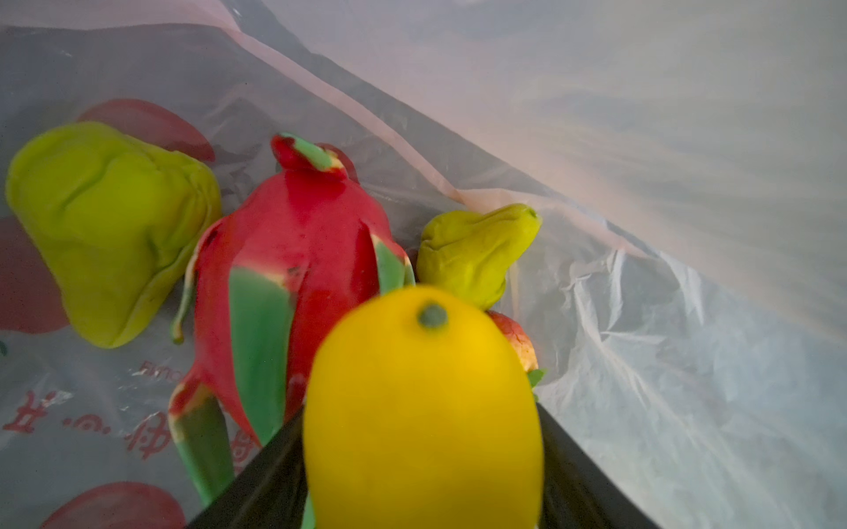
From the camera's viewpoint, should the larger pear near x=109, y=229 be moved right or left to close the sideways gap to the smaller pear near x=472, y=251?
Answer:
right
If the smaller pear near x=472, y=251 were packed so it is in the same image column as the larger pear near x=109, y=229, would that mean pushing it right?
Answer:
no
